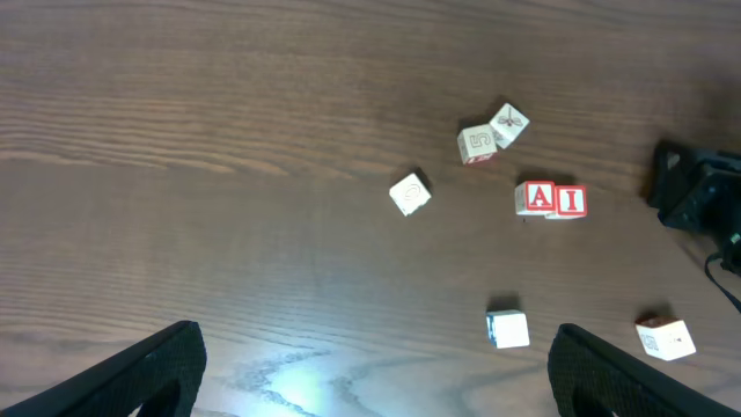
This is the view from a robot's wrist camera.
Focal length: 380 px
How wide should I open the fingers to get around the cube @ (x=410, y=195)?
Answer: It's about 3.3 centimetres across.
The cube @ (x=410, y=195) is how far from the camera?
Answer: Estimated at 37.5 centimetres.
